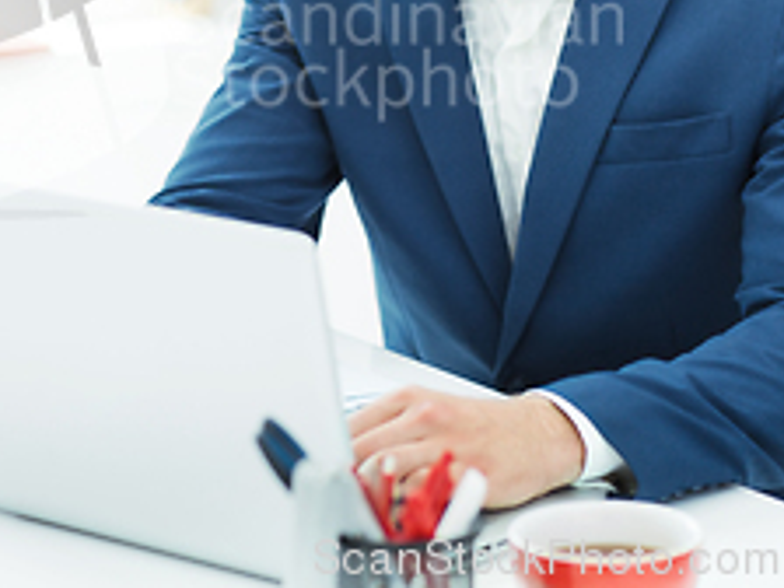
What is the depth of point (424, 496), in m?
2.154
